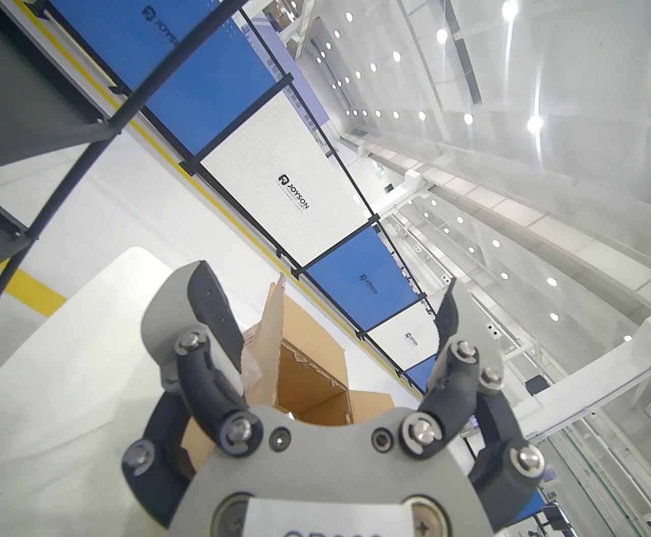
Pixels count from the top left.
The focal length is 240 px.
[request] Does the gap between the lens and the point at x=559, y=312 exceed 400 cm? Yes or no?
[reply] Yes.
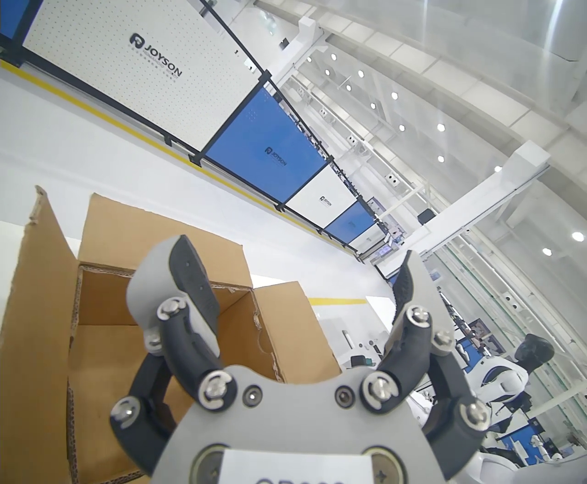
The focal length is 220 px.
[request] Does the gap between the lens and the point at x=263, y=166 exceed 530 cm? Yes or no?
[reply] No.
